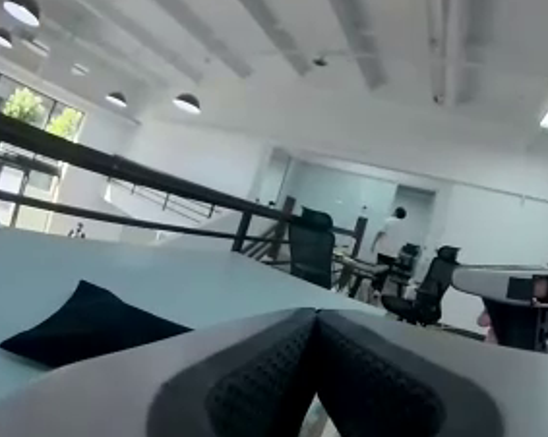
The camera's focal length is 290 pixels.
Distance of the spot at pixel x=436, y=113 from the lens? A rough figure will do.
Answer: 4.2 m
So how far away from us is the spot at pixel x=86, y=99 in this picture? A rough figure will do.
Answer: 6.4 m
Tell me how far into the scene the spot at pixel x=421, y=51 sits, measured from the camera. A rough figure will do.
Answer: 3.3 m
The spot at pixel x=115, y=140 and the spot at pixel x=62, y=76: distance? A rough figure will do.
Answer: 2.0 m
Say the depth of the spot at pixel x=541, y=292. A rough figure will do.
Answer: 0.2 m
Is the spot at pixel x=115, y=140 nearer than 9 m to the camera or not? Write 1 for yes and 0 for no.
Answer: 1
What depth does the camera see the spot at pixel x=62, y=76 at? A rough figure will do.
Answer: 5.7 m
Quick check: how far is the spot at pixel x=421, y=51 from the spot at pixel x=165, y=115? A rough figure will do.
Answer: 6.1 m
